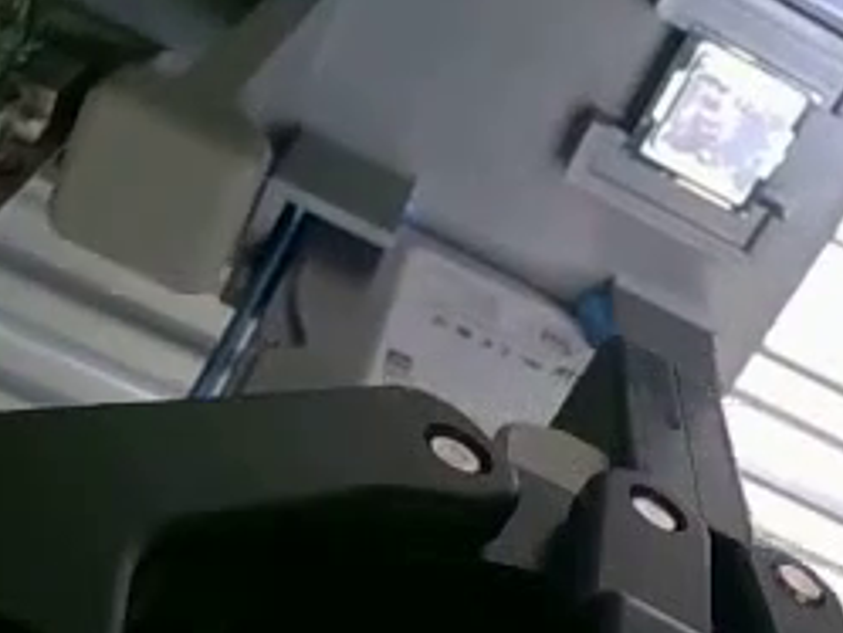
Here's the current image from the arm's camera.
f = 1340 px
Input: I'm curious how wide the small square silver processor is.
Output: ~4 cm
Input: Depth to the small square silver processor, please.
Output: ~34 cm
